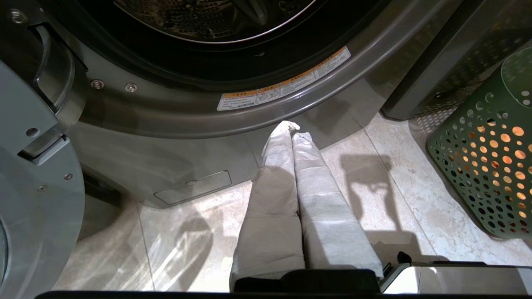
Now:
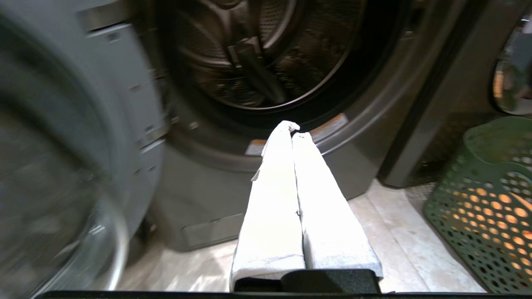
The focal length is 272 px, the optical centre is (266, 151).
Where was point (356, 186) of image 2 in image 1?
[355, 121]
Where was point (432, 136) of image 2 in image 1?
[455, 64]
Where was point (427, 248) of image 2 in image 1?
[425, 188]
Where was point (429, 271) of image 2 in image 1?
[425, 212]
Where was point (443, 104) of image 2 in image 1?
[483, 22]
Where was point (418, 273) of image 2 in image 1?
[413, 214]
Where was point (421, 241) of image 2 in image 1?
[420, 180]
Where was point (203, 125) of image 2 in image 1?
[145, 86]
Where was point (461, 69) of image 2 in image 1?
out of view
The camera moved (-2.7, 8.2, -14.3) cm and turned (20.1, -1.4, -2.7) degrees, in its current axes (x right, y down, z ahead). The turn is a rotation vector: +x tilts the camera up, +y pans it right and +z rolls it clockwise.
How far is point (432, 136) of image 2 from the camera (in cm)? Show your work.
Match in image 1: (455, 64)
Lens distortion: small
With the camera's turn undone = (455, 64) rotated by (-20.1, 1.4, 2.7) degrees = (458, 170)
Parallax in y = 170 - 136 = 34 px
Pixels from centre = 170 - 151 = 19 px
Depth = (focal length × move down - pixels from centre × move ahead) / parallax = (272 × 8.2 - 19 × (-14.3)) / 34 = (2230.4 - (-271.7)) / 34 = 2502.1 / 34 = 73.6 cm
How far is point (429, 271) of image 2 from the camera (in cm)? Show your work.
Match in image 1: (425, 212)
Lens distortion: small
With the camera's turn undone = (425, 212) rotated by (-20.1, 1.4, 2.7) degrees = (456, 338)
Parallax in y = 338 - 271 = 67 px
Pixels from centre = 338 - 151 = 187 px
Depth = (focal length × move down - pixels from centre × move ahead) / parallax = (272 × 8.2 - 187 × (-14.3)) / 67 = (2230.4 - (-2674.1)) / 67 = 4904.5 / 67 = 73.2 cm
